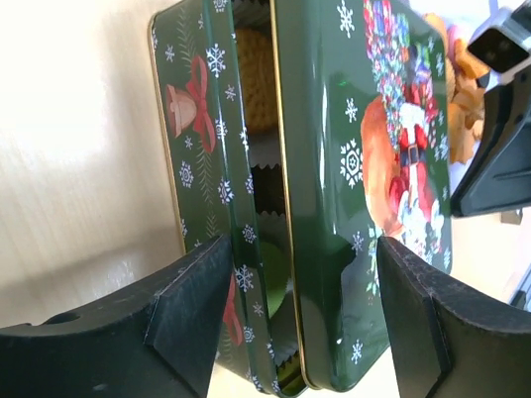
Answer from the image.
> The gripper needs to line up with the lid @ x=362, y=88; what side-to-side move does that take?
right: 22 millimetres
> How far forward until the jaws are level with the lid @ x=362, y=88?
46 millimetres
